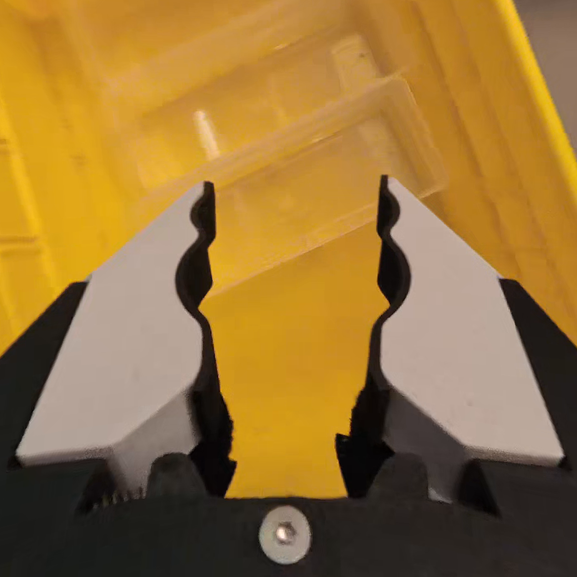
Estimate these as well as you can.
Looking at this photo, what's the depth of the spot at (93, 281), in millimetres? 94 mm
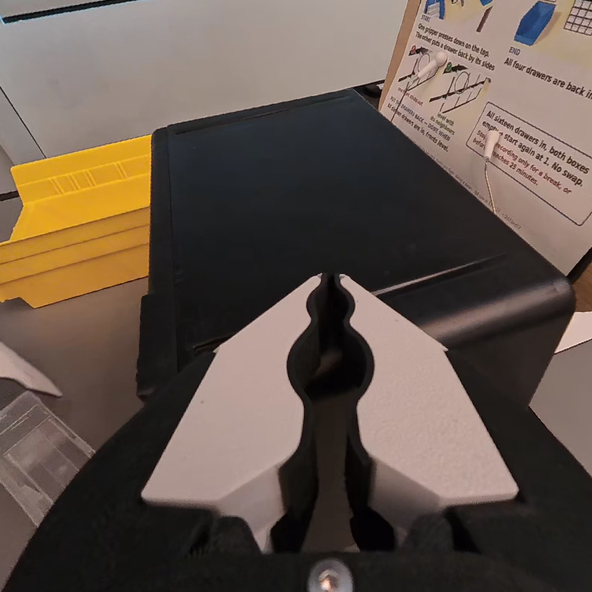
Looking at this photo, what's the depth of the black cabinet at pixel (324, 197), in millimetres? 205 mm
